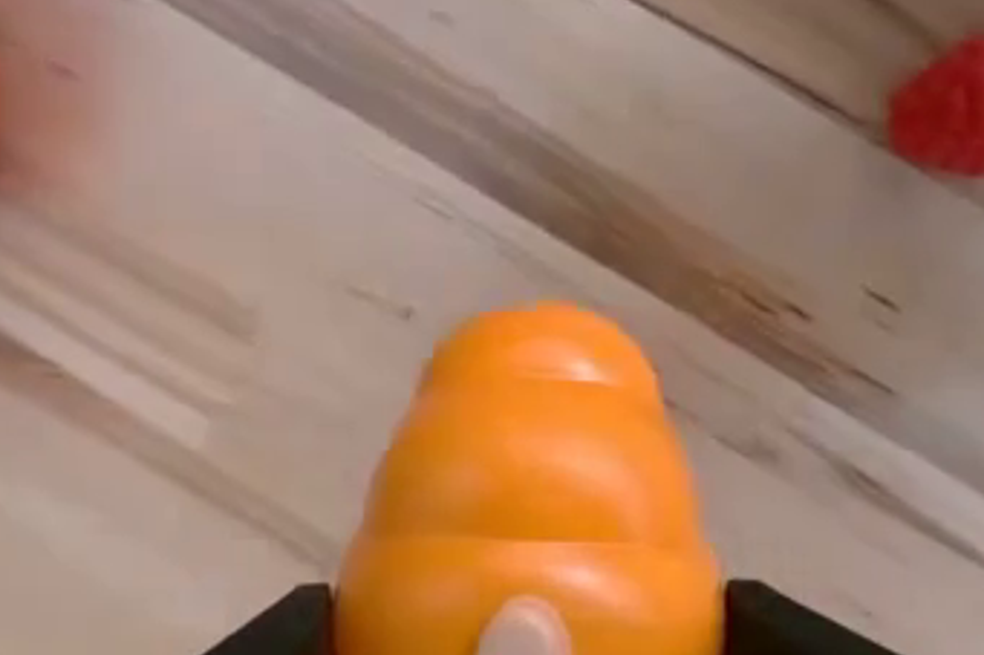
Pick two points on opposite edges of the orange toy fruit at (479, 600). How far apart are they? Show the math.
Physical span ≈ 3.9 cm
Endpoints: (339, 600), (719, 600)
Span in the image = 719 - 339 = 380 px
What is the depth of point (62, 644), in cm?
25.6
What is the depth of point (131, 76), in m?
0.20
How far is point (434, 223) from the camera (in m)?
0.19
